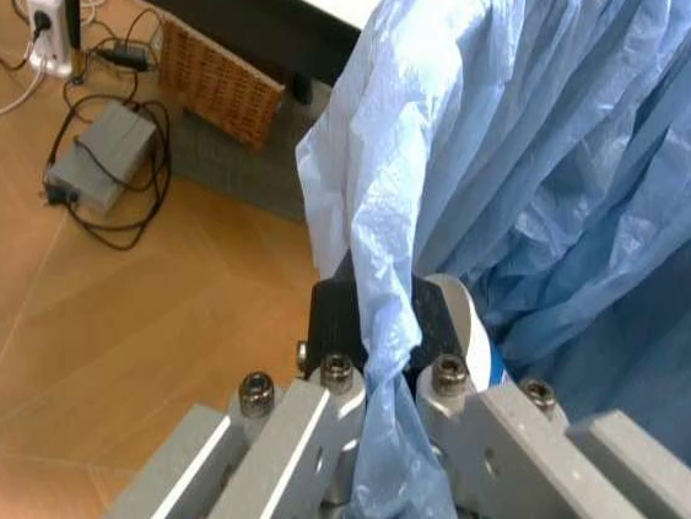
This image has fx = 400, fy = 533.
Pixel 139,182 or pixel 84,356: which one is farther away from the camera? pixel 139,182
Does pixel 98,378 lie farther from the camera than pixel 3,464? Yes
What's the distance to pixel 39,52 from the camera position in centimetres? Leave out the unit. 103.3
What is the distance between pixel 98,378 and pixel 39,52, measured point to point in centimetres? Leave out the unit. 71.6
I want to know how far pixel 3,464 is from pixel 139,182. Use centimetres. Leave out the unit. 55.0
If you stretched a string from pixel 144,374 straight to pixel 10,192, how long would it be in centimetres? Leave out the unit. 45.2
